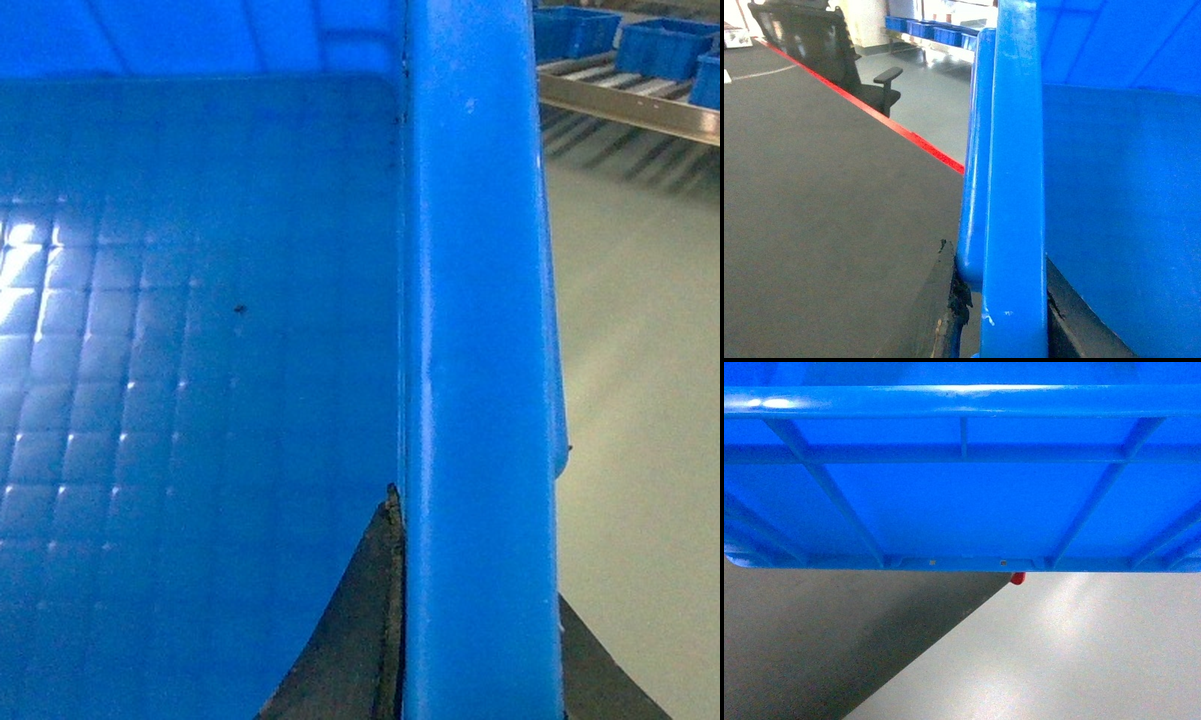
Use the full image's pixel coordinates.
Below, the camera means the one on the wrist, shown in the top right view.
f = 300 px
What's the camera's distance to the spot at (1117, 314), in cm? 21.8 centimetres.
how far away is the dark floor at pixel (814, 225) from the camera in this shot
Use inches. 20.6 inches.
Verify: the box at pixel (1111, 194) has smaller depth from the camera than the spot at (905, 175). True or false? True.
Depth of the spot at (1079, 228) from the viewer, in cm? 24.7 centimetres.
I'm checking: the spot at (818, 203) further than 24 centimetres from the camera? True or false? True.
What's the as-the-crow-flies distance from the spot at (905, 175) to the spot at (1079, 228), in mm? 472 millimetres.
